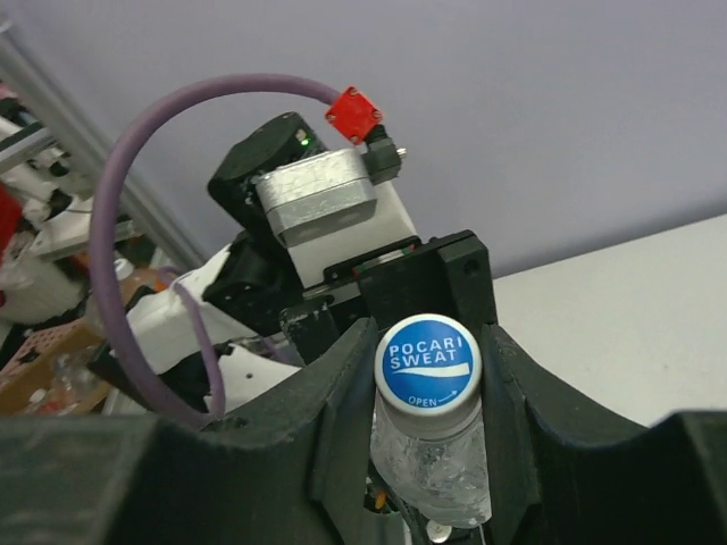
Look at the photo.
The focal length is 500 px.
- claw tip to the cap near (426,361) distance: 1.8 cm
